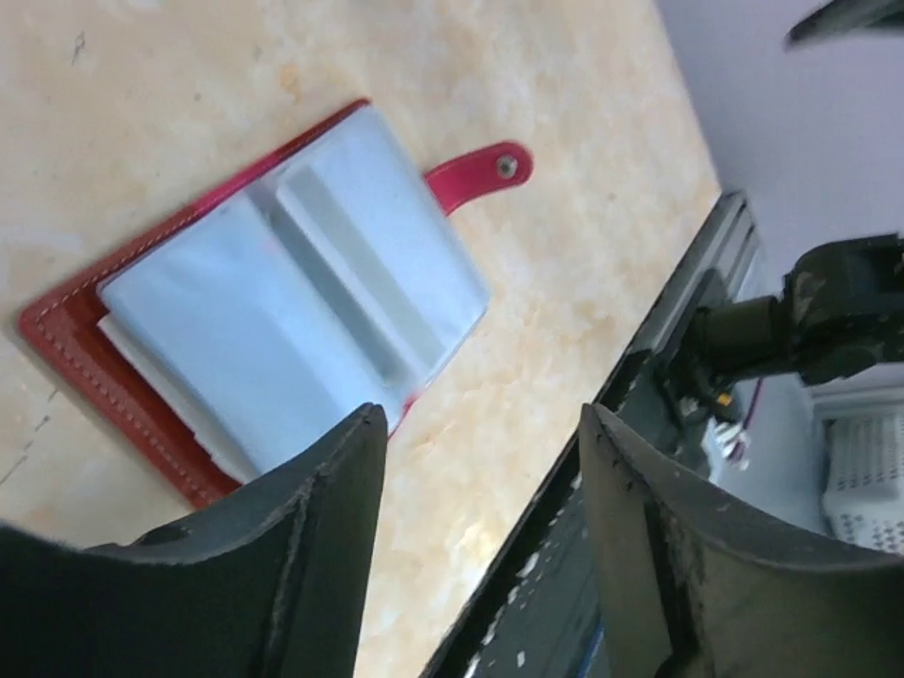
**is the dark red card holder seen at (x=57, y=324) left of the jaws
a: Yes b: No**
a

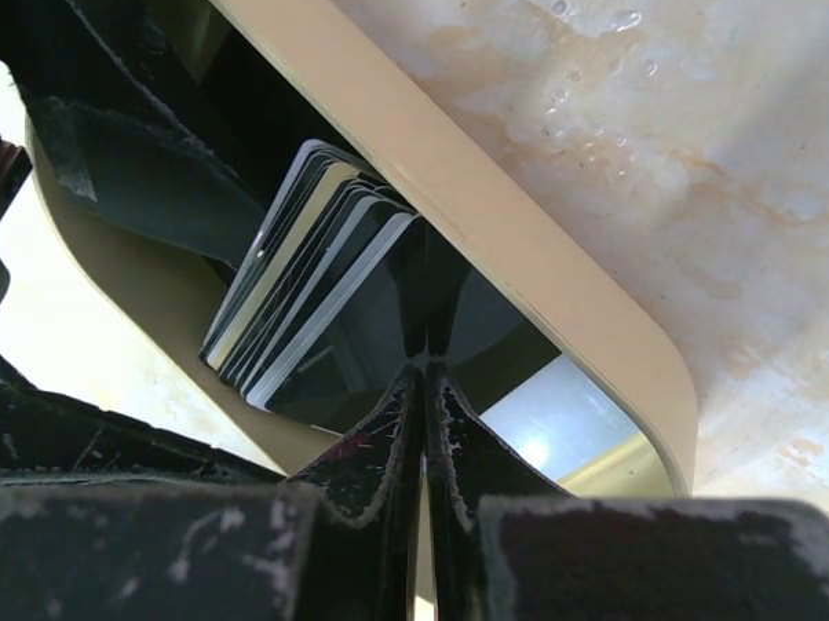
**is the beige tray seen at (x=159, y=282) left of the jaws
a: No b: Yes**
b

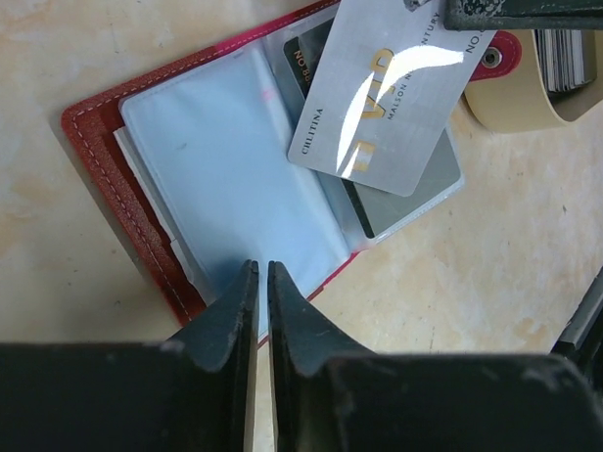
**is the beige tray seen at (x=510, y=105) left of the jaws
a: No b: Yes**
a

